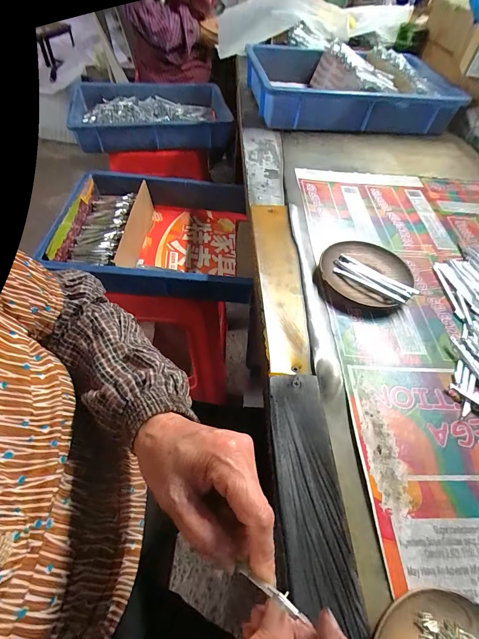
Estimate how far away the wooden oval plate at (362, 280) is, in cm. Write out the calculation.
Edge pixels: (323, 252), (418, 294)
Actual span ~ 13.5 cm
Span in the image = sqrt((418 - 323)**2 + (294 - 252)**2) = 104 px
Focal length ~ 320 px
Depth = focal length * actual span / span in the image = 320 * 13.5 / 104 = 41.5 cm
